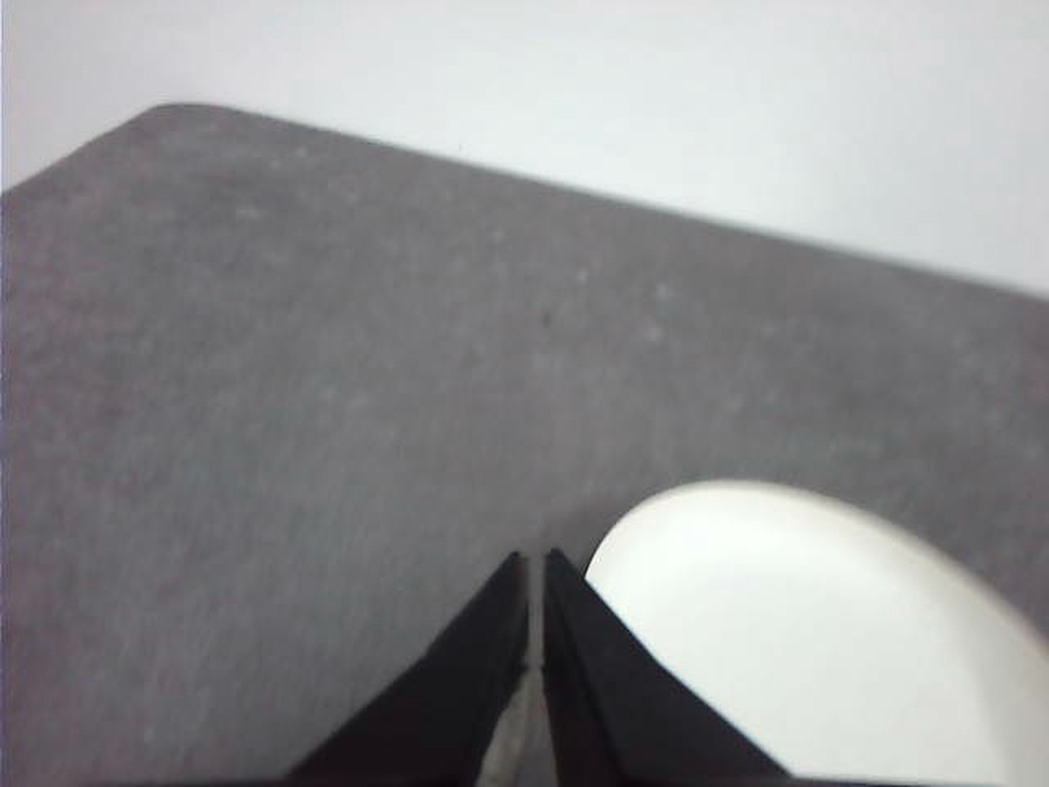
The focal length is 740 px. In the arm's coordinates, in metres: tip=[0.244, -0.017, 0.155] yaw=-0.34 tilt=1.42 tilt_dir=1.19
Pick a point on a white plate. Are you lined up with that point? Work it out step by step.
White plate: at (820, 641)
Going straight down, the gripper lands: below the image
Offset right in the image ≈ 0.149 m
Offset up in the image ≈ 0.128 m
Image right, in the arm's axes = (cos(yaw), sin(yaw)) = (cos(-0.34), sin(-0.34)) = (0.943, -0.333)
Image up, in the arm's axes = (-sin(yaw), cos(yaw)) = (0.333, 0.943)
Move = offset right × image right + offset up × image up = 0.149 × (0.943, -0.333) + 0.128 × (0.333, 0.943) = (0.183, 0.071) m
New position = tip + move = (0.244, -0.017) + (0.183, 0.071) = (0.427, 0.054) m
Length of the move = √(0.183² + 0.071²) = 0.196 m
Lined up (within 0.02 m)? 0.196 ≥ 0.02, so no
